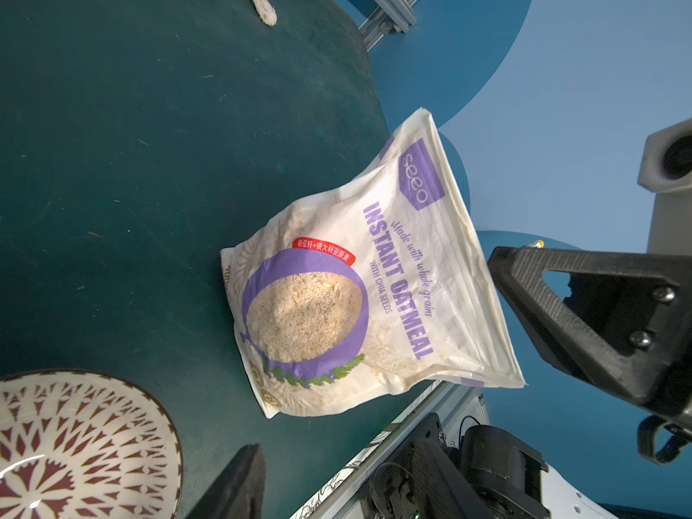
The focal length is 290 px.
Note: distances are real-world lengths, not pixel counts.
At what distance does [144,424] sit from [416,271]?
16.9 centimetres

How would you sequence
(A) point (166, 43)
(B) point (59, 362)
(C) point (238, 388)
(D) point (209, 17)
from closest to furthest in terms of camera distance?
(B) point (59, 362)
(C) point (238, 388)
(A) point (166, 43)
(D) point (209, 17)

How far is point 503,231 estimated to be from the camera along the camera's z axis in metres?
0.569

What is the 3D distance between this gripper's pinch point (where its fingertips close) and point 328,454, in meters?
0.242

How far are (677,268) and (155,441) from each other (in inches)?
10.59

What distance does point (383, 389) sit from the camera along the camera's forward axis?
0.195 meters

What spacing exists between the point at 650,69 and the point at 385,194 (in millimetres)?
529

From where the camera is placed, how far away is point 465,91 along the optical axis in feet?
1.869

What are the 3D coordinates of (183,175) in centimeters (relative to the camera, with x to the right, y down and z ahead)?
(-14.3, -6.8, 25.8)

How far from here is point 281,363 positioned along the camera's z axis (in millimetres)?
205

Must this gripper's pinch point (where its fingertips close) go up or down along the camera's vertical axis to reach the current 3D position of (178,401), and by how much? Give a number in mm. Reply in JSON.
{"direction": "down", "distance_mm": 42}

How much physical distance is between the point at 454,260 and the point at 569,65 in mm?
523

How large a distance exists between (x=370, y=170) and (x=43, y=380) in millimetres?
188

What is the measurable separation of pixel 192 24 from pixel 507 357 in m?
0.399

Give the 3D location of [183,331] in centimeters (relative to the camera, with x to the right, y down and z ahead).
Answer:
(-12.7, 5.3, 22.3)

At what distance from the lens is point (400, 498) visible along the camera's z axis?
1.087 feet

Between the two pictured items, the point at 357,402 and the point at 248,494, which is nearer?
the point at 248,494

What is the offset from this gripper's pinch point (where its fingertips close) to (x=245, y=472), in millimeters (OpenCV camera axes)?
(-25, -3, -18)

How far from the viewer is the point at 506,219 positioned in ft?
1.843

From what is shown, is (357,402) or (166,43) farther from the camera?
(166,43)

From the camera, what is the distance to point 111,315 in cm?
19.3

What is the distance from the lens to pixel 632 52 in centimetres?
44.4

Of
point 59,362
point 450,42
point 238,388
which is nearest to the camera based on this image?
point 59,362

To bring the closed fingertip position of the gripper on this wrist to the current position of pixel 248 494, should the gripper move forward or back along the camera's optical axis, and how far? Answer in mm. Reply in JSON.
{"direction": "back", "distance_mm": 19}

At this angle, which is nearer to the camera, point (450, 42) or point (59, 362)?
point (59, 362)

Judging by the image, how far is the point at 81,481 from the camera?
0.485 ft

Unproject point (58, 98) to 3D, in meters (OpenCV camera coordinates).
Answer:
(-0.201, -0.105, 0.206)
